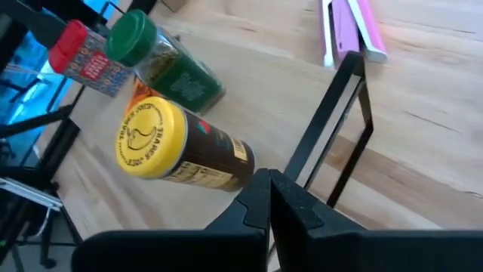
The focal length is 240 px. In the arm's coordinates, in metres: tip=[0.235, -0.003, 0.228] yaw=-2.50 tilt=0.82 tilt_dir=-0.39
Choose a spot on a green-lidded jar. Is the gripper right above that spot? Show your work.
Green-lidded jar: pixel (143, 47)
Where the gripper would land: (345, 204)
Offset right in the picture ≈ -0.096 m
Offset up in the picture ≈ 0.103 m
Picture right, in the arm's axes = (cos(yaw), sin(yaw)) = (cos(-2.50), sin(-2.50)) = (-0.801, -0.598)
Picture up, in the arm's axes = (-sin(yaw), cos(yaw)) = (0.598, -0.801)
Move = offset right × picture right + offset up × picture up = -0.096 × (-0.801, -0.598) + 0.103 × (0.598, -0.801) = (0.138, -0.025) m
Target = tip + move = (0.235, -0.003) + (0.138, -0.025) = (0.373, -0.028) m
Distance to move = √(0.138² + (-0.025)²) = 0.140 m
Lined up (within 0.02 m)? 0.140 ≥ 0.02, so no
